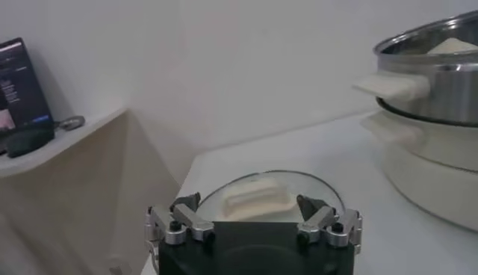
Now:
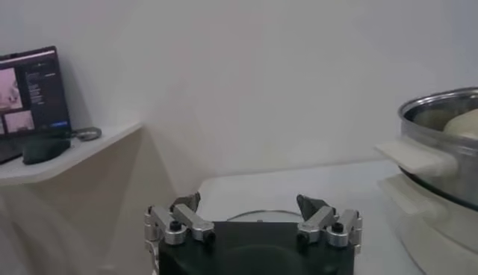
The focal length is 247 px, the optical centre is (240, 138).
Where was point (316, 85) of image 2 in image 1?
[294, 45]
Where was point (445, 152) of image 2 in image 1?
[417, 74]
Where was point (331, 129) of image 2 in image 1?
[314, 88]
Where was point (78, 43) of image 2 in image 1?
[45, 32]
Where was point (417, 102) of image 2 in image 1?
[392, 40]
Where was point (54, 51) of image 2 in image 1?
[21, 43]
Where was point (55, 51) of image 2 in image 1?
[22, 43]
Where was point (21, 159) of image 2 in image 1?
[6, 154]
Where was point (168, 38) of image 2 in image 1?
[138, 15]
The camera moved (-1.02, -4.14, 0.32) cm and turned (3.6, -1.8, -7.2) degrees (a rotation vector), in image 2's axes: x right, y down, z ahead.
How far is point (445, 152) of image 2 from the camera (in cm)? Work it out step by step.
In image 1: (417, 74)
Lens distortion: small
With the camera's turn undone = (417, 74) rotated by (-3.6, 1.8, 7.2) degrees = (433, 112)
Parallax in y = 112 - 152 = -40 px
Pixels from centre = 112 - 138 = -26 px
Depth = (focal length · move down - pixels from centre · move ahead) / parallax = (247 · (-4.14) - (-26) · 0.32) / (-40) = (-1022.58 - (-8.32)) / (-40) = -1014.26 / (-40) = 25.4 cm
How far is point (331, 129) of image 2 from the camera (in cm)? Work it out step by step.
In image 1: (314, 88)
Lens distortion: small
With the camera's turn undone = (314, 88) rotated by (-3.6, 1.8, 7.2) degrees = (327, 114)
Parallax in y = 114 - 129 = -15 px
Pixels from centre = 114 - 138 = -24 px
Depth = (focal length · move down - pixels from centre · move ahead) / parallax = (247 · (-4.14) - (-24) · 0.32) / (-15) = (-1022.58 - (-7.68)) / (-15) = -1014.9 / (-15) = 67.7 cm
